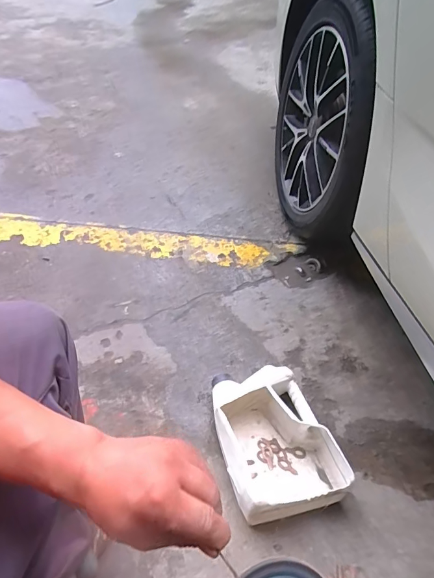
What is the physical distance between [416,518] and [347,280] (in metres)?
0.615

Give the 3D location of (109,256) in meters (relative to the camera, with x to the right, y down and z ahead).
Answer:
(-0.330, -0.099, 1.145)

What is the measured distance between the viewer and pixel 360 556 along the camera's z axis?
25.37 inches

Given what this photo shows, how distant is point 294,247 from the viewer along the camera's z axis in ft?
4.046

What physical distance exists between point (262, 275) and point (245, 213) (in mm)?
301

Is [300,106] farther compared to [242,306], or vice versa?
[300,106]

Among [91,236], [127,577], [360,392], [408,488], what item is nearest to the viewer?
[127,577]

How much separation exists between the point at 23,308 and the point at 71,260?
74.8 centimetres

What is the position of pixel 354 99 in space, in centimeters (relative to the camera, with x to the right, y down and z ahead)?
(31.3, -43.2, 84.7)

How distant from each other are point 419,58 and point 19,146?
146.9 cm

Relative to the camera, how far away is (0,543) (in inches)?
13.21

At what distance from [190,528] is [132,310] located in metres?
0.781

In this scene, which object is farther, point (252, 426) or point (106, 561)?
point (252, 426)

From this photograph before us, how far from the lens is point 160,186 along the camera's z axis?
1.434 metres

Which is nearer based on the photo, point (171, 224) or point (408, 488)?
point (408, 488)

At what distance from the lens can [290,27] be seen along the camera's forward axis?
119.3 cm

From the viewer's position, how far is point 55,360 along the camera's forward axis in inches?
15.50

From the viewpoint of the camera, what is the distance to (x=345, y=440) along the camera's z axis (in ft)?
2.677

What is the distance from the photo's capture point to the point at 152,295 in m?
1.042

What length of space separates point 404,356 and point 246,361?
1.330ft

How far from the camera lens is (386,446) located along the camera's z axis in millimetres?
810

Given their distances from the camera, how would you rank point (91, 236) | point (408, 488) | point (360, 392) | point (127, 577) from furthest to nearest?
point (91, 236) → point (360, 392) → point (408, 488) → point (127, 577)

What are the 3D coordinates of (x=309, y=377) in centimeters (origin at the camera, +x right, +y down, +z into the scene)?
(22.6, 21.6, 90.9)
